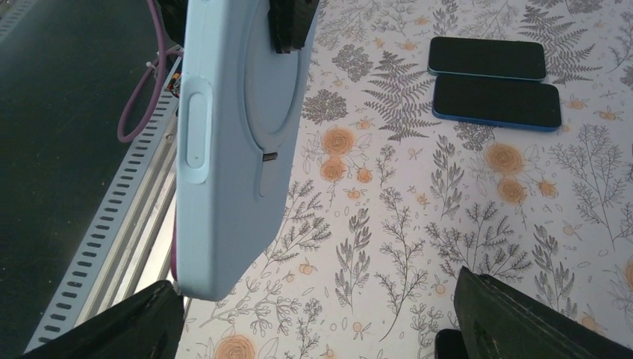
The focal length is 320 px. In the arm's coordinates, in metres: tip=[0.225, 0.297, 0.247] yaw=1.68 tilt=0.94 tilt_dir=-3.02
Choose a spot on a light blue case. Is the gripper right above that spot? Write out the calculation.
Light blue case: at (242, 89)
Spot straight below the gripper: (335, 337)
Offset right in the picture ≈ -0.021 m
Offset up in the picture ≈ 0.050 m
Picture right, in the arm's axes = (cos(yaw), sin(yaw)) = (cos(1.68), sin(1.68)) = (-0.109, 0.994)
Picture up, in the arm's axes = (-sin(yaw), cos(yaw)) = (-0.994, -0.109)
Move = offset right * picture right + offset up * picture up = -0.021 * (-0.109, 0.994) + 0.050 * (-0.994, -0.109) = (-0.047, -0.026) m
Goal = tip + move = (0.225, 0.297) + (-0.047, -0.026) = (0.178, 0.271) m
Distance to move = sqrt((-0.047)^2 + (-0.026)^2) = 0.054 m
Lined up (within 0.02 m)? 0.054 >= 0.02, so no
